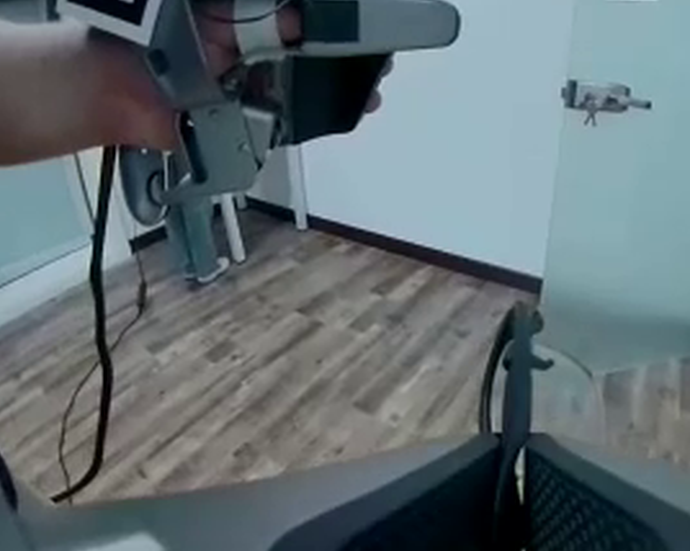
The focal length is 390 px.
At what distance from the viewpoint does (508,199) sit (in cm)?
167.6

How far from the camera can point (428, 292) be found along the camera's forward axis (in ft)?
6.342

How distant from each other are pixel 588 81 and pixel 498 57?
79.6 cm

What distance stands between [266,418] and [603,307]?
121.7cm

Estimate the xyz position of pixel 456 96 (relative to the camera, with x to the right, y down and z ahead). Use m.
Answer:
(0.461, -0.819, 1.630)

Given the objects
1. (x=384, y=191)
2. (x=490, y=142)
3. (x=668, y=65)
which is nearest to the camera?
(x=668, y=65)

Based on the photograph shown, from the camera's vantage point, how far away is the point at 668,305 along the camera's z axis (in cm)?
107.0

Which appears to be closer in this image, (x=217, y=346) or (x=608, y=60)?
(x=608, y=60)

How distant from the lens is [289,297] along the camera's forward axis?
6.763 ft

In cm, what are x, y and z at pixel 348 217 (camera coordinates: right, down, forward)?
(1.6, -35.6, 249.1)

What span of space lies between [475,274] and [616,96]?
52.26 inches

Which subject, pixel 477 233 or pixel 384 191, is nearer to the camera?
pixel 477 233

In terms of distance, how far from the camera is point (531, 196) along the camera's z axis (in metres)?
1.585

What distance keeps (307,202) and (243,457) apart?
1.776 meters

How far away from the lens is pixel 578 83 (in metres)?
0.757

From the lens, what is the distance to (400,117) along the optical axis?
1896 millimetres

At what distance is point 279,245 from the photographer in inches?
102.38
